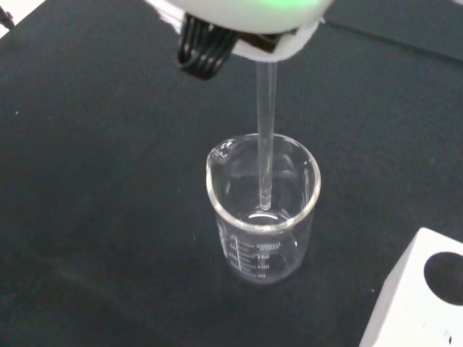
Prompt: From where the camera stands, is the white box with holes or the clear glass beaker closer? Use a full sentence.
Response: Between the clear glass beaker and the white box with holes, the nearer to the camera turns out to be the white box with holes.

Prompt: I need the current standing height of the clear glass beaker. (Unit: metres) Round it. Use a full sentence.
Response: As it sits, the clear glass beaker is 0.10 m tall.

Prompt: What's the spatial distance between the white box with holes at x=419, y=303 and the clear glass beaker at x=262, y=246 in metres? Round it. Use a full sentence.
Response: The segment joining the white box with holes at x=419, y=303 and the clear glass beaker at x=262, y=246 has a length of 0.09 m.

